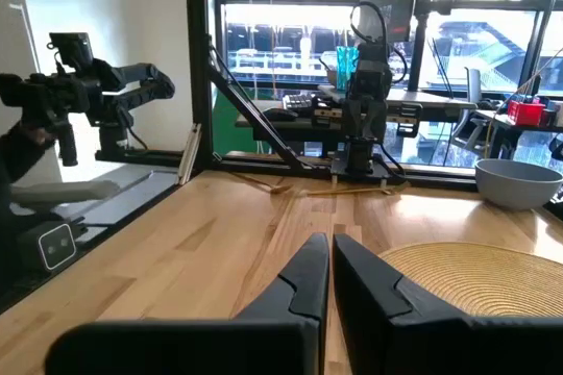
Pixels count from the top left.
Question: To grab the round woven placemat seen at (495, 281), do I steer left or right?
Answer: The side of the gripper that the round woven placemat seen at (495, 281) is on is the right.

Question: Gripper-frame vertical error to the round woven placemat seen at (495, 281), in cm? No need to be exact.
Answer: The TCP, moving up or down in the gripper's own frame to center on the round woven placemat seen at (495, 281), needs to go 19 cm down.

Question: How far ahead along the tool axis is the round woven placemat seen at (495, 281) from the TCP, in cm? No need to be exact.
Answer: Along the tool axis, the round woven placemat seen at (495, 281) sits beyond the tool tip by 25 cm.

